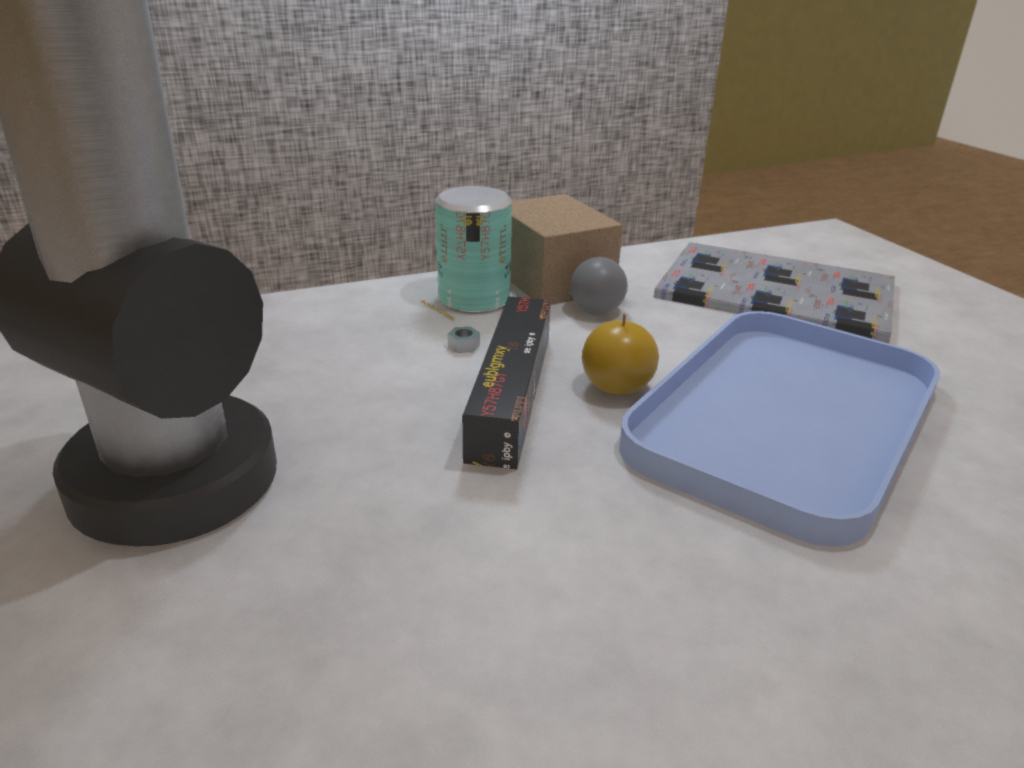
Figure out the length of the can.
Roughly 12.4 centimetres.
How far does the can lie from the point of view of this shot?
Roughly 72.0 centimetres.
What does the can measure across?
Roughly 7.1 centimetres.
